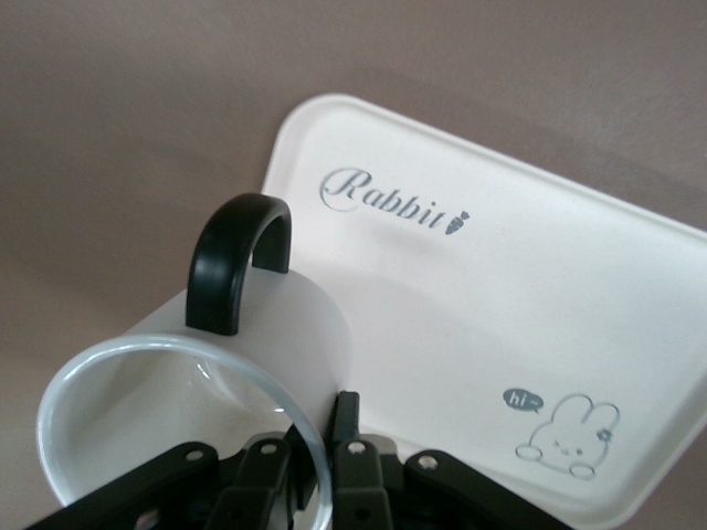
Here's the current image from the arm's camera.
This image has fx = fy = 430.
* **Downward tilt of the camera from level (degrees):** 71
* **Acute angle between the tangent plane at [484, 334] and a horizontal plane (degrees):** 1
